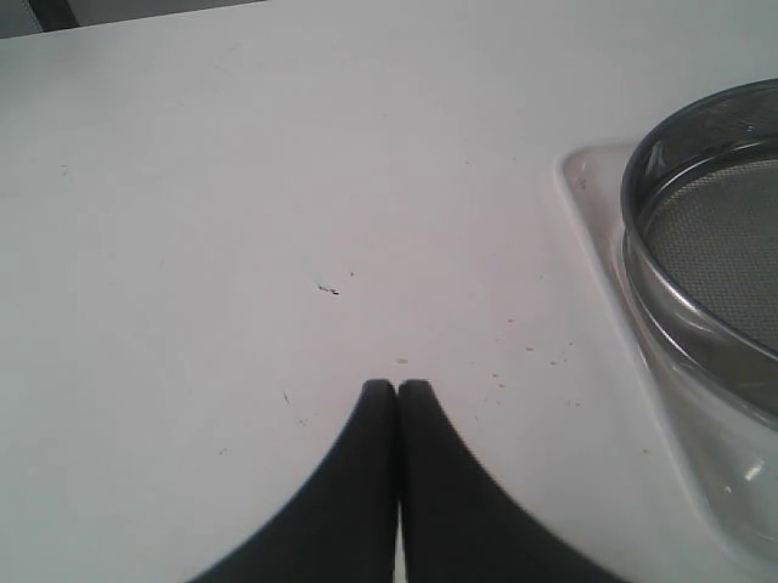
L/R offset to the sieve at (716, 243) (cm): right 16
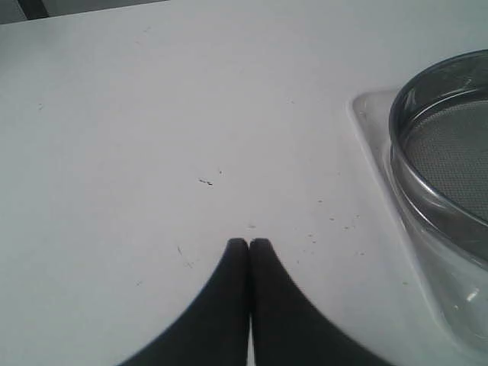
L/R offset to the white rectangular shallow tray at (374, 123) (cm): right 12
